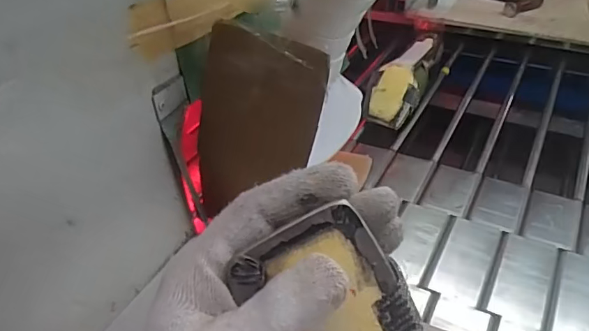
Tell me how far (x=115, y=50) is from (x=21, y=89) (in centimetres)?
8.2

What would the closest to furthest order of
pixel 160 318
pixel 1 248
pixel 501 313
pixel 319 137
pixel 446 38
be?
1. pixel 160 318
2. pixel 1 248
3. pixel 319 137
4. pixel 501 313
5. pixel 446 38

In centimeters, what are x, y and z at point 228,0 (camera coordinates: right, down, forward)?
(-6.5, -16.2, 47.7)

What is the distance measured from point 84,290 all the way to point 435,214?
422mm

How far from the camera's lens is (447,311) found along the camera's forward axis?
517mm

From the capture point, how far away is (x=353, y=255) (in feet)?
0.727

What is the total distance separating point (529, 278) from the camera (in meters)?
0.546

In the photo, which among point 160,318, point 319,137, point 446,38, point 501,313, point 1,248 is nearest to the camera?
point 160,318

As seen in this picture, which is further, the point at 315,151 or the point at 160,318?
the point at 315,151

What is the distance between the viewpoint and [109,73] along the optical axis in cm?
38.9

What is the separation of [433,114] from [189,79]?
2.464 feet

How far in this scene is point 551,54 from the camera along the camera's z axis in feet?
3.205

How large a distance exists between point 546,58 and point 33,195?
969 mm

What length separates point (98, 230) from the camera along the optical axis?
0.424m

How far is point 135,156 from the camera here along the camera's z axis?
17.18 inches

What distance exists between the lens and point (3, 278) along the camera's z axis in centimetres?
35.2

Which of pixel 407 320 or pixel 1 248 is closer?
pixel 407 320

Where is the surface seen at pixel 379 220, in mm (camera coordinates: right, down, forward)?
(42, 27, 240)

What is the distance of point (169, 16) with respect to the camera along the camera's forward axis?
0.421m

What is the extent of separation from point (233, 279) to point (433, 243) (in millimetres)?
423

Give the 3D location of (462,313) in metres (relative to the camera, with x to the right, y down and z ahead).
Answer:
(0.179, 0.157, 0.516)

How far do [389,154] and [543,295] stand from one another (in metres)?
0.291

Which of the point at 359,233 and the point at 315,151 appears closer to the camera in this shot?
the point at 359,233
